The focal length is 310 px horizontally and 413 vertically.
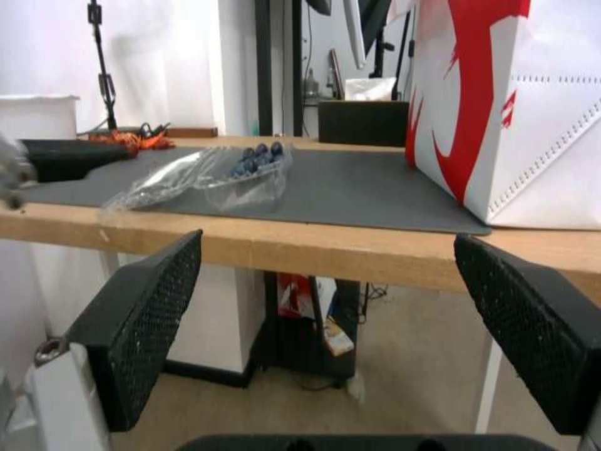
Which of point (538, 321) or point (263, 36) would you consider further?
point (263, 36)

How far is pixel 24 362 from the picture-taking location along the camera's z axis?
1303mm

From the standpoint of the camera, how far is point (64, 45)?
101.1 centimetres

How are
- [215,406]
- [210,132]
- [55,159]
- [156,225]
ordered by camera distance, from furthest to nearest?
1. [215,406]
2. [210,132]
3. [156,225]
4. [55,159]

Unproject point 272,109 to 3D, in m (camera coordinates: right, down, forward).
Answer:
(-0.107, -0.322, 1.098)

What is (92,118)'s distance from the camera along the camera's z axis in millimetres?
1061

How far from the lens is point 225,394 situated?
1.204 metres

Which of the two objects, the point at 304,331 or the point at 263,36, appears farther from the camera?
the point at 304,331

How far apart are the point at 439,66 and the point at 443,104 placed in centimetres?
3.4

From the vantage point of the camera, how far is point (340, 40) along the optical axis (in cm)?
265.3

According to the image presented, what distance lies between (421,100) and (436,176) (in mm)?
84

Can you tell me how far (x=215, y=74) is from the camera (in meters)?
0.906

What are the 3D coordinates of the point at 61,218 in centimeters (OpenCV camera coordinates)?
(-25.8, -0.8, 32.3)

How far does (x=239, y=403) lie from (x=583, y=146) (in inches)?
46.02

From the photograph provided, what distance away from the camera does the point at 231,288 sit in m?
1.126

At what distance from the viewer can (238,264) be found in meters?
0.280

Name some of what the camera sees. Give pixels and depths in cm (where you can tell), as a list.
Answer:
- bag (500, 106): 25.7 cm
- container (218, 171)

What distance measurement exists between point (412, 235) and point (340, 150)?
1.427ft
